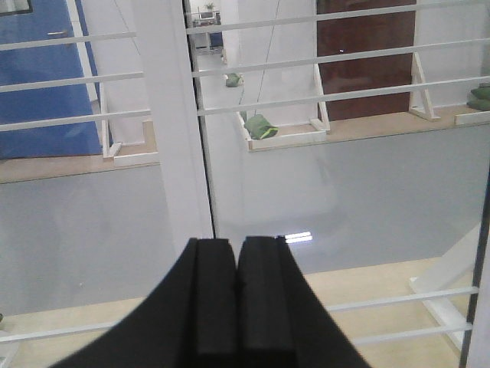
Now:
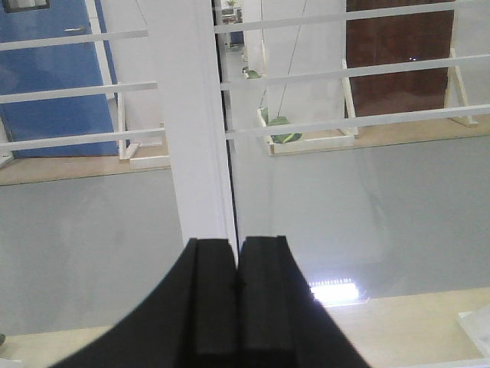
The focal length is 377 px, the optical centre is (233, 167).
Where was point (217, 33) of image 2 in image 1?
[189, 34]
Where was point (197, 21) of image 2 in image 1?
[171, 22]
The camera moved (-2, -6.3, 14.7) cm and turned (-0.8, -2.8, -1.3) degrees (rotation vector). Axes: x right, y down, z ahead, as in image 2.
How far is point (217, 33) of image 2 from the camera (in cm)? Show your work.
Match in image 1: (189, 34)
Lens distortion: small
Corrected for the turn = (189, 34) rotated by (0.8, 2.8, 1.3) degrees = (210, 28)
Shift in x = 210 - 217 = -7 px, too small to triangulate
Estimated depth ≈ 45.7 cm
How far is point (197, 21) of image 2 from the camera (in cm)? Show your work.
Match in image 1: (171, 22)
Lens distortion: small
Corrected for the turn = (171, 22) rotated by (0.8, 2.8, 1.3) degrees = (193, 16)
Shift in y = 16 - 21 = -5 px, too small to triangulate
Estimated depth ≈ 44.2 cm
